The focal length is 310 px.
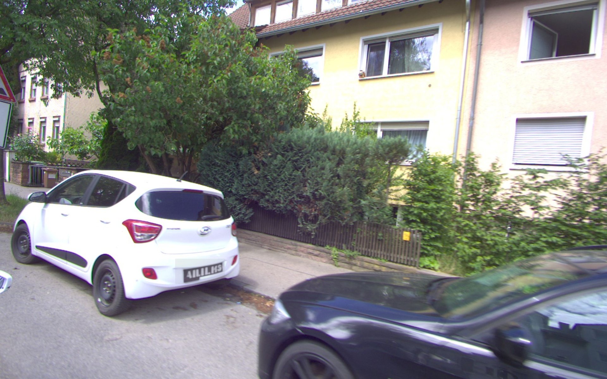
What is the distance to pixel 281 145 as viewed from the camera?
21.2 ft

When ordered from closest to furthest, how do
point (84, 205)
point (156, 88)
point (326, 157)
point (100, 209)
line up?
point (100, 209)
point (84, 205)
point (156, 88)
point (326, 157)

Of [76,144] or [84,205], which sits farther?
[76,144]

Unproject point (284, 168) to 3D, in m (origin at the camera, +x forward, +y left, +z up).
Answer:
(6.40, 0.42, 0.58)

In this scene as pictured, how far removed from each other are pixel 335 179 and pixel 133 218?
4260 millimetres

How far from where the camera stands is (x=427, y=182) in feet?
20.8

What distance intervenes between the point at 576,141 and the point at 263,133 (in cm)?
780

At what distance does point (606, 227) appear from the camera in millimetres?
4488

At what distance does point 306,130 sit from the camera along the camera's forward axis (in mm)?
6931

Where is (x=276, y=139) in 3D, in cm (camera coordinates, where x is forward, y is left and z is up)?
(675, 61, 122)

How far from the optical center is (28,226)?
14.4 ft

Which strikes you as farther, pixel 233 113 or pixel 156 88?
pixel 233 113

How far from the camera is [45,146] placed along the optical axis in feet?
58.0

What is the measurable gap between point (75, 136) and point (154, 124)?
48.0 ft

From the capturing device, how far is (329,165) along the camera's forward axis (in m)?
5.83

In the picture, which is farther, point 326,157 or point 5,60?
point 5,60

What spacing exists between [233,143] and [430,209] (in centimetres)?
403

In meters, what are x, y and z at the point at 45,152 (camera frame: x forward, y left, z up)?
(17.61, 14.66, 2.50)

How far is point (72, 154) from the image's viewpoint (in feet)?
56.1

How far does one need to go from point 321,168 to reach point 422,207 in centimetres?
195

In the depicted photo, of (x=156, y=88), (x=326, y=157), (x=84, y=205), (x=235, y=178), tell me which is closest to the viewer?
(x=84, y=205)

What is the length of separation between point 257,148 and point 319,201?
6.03 ft

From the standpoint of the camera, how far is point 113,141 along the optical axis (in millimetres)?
11141
